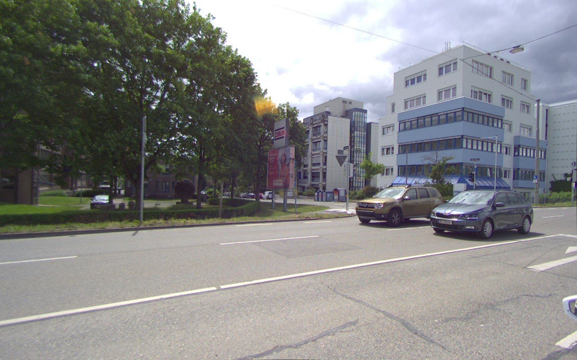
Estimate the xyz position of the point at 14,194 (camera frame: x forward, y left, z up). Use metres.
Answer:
(31.19, 29.12, -1.29)

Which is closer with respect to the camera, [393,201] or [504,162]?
[393,201]

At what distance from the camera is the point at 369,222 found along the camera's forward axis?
40.1 ft

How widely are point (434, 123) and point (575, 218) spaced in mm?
32428

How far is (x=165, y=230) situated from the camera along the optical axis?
9.20 m

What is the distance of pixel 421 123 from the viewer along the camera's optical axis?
4649 cm

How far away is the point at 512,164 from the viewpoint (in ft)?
159

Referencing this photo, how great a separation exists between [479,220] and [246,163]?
21.0 metres

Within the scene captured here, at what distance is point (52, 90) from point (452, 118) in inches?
1748

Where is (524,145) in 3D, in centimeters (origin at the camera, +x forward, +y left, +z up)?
(4928, -3900, 588)

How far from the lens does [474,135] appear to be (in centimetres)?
4245

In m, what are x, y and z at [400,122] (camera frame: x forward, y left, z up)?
(51.03, -18.85, 9.93)

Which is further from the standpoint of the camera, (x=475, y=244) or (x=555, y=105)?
(x=555, y=105)

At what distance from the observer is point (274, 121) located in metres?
23.7

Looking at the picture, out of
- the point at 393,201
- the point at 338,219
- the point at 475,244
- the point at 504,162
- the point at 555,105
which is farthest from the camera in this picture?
the point at 555,105

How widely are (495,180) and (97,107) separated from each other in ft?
163

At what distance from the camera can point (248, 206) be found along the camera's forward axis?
64.0ft

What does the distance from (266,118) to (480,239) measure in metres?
23.8

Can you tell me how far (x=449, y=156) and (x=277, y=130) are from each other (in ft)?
75.3

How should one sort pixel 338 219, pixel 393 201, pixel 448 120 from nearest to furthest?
pixel 393 201 → pixel 338 219 → pixel 448 120

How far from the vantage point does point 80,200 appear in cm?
3760

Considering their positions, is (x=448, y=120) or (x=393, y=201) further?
(x=448, y=120)

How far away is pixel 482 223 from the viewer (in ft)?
30.0
